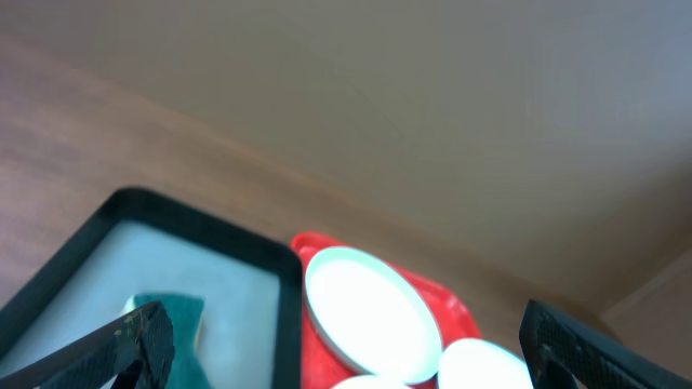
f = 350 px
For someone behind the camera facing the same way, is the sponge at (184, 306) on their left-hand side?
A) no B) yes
B) yes
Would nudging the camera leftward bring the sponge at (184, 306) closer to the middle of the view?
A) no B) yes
B) yes
